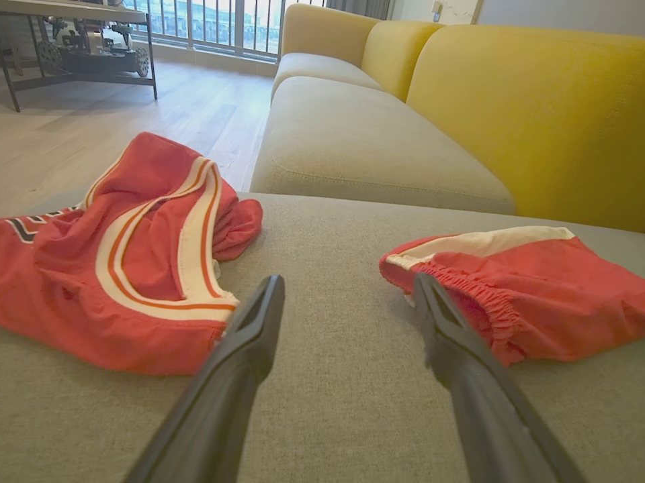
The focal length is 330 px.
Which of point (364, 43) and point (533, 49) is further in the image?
point (364, 43)

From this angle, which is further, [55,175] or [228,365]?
[55,175]

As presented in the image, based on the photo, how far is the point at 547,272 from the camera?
0.985 ft

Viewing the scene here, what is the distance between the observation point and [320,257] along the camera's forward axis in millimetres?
318

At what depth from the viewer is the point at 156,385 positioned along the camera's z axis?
195 millimetres

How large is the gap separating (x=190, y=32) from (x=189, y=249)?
4137 mm

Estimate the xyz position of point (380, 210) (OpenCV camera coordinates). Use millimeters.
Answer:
(78, -40, 433)

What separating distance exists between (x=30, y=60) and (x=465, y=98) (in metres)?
2.797

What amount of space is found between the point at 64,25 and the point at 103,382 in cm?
308.6

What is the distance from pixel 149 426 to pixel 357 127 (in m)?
0.790

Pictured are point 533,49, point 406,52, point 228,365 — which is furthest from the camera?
point 406,52

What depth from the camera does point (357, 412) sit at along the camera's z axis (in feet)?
0.639

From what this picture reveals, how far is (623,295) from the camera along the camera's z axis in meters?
0.262

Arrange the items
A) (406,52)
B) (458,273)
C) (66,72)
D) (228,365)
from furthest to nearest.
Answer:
(66,72) > (406,52) > (458,273) > (228,365)

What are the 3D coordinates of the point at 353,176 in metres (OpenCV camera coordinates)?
(0.060, -0.124, 0.635)

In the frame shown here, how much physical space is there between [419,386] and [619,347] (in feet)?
0.673

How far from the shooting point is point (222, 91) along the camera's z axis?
2.671 m

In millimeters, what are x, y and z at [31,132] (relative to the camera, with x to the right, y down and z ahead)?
(-1250, -470, 1468)

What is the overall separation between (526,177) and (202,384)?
0.848 metres

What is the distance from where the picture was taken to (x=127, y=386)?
193 millimetres

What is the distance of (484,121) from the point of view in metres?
0.920

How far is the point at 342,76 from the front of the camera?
1726 mm

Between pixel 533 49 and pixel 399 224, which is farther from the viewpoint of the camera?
pixel 533 49
